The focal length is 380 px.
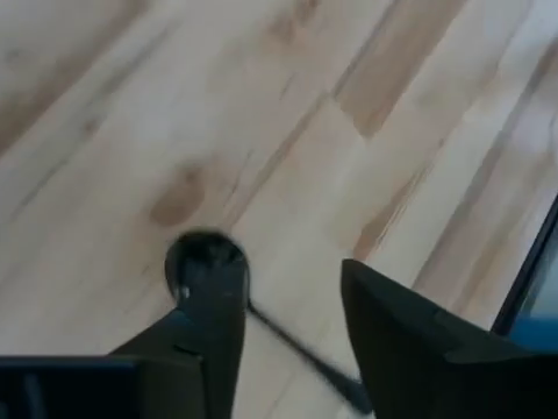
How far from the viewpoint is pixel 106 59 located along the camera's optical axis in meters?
0.161

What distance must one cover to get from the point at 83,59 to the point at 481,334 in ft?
0.564

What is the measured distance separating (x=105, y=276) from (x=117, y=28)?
110mm

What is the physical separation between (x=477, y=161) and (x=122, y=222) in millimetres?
250

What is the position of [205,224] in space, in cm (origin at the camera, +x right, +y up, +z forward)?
(-3.6, -0.7, 18.4)

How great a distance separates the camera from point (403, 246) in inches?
9.83

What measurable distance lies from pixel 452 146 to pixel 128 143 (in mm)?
218

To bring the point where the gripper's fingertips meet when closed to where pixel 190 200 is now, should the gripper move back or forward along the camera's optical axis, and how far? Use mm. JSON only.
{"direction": "forward", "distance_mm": 71}

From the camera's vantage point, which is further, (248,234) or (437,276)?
(437,276)

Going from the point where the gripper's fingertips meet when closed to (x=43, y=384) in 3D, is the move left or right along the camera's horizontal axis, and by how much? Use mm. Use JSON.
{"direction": "left", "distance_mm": 27}

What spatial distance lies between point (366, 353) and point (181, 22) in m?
0.165

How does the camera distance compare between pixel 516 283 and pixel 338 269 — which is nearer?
pixel 338 269

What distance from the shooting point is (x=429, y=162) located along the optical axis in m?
0.260

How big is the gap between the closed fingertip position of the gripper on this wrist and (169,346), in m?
0.056

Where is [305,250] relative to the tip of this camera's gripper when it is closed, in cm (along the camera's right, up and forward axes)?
(0.9, -0.3, 10.3)

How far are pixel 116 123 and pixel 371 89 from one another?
15.1 centimetres

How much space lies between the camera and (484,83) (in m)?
0.286

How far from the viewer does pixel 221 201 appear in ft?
0.617

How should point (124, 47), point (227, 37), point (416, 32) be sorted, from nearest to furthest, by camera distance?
point (124, 47) < point (227, 37) < point (416, 32)

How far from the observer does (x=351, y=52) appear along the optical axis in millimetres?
226

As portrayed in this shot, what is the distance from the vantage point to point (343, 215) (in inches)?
8.87

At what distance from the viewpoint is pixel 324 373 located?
8.69 inches

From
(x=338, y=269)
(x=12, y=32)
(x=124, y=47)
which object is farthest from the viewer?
(x=338, y=269)

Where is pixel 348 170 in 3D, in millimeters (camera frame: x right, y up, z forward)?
(41, 23, 227)

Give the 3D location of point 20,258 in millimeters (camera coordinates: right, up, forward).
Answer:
(-105, -20, 146)

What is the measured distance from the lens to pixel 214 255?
18.2 centimetres
